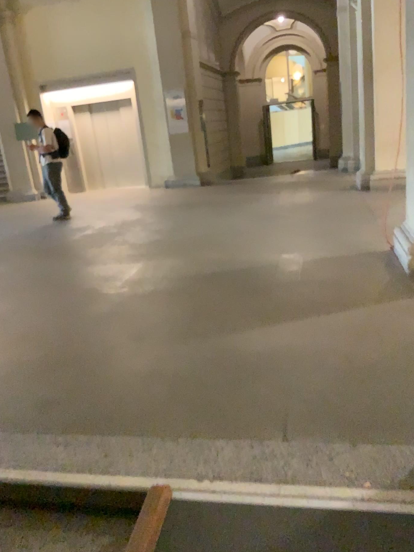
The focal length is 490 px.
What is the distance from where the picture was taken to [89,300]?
13.2ft

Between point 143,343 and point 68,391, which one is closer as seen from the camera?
point 68,391

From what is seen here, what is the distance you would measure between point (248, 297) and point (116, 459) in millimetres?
1876

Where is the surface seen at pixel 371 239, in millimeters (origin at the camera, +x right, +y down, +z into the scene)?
(1618, -364, 4789)

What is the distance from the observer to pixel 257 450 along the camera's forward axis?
197 centimetres

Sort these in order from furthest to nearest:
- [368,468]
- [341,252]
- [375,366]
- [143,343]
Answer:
[341,252], [143,343], [375,366], [368,468]

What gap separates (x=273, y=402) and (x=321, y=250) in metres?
2.62

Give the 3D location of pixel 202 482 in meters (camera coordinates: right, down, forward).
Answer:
(-0.02, 0.76, 1.81)

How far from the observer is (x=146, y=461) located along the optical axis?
6.50ft

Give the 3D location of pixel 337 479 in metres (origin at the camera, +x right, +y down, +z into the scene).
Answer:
(0.46, 0.73, 1.75)

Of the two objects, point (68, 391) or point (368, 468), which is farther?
point (68, 391)

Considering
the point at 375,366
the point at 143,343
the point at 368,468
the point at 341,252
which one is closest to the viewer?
the point at 368,468

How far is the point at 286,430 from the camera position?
2074mm

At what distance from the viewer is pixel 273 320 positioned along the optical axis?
10.5ft

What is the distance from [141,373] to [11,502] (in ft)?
3.01

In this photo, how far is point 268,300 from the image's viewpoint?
11.7 feet

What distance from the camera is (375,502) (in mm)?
1631

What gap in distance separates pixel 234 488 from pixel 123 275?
309cm

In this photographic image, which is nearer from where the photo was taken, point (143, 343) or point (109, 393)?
point (109, 393)

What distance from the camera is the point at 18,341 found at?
3.33 metres

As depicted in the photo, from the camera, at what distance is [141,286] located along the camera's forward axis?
4225mm

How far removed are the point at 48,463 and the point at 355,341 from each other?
5.67 ft

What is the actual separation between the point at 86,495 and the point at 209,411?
63cm
